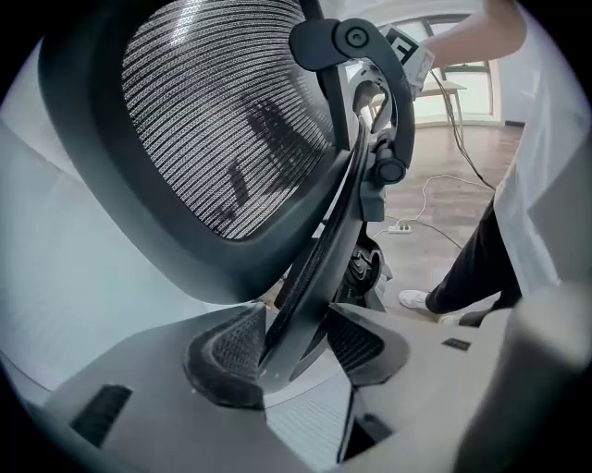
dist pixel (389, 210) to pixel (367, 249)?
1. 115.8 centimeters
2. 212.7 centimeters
1

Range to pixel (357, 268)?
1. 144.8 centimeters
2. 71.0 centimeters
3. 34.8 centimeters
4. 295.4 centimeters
3

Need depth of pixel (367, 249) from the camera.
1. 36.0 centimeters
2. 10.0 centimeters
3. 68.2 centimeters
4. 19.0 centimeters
1

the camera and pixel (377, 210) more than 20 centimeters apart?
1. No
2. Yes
1

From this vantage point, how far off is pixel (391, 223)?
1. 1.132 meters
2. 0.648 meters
1

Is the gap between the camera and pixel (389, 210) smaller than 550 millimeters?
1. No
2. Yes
1

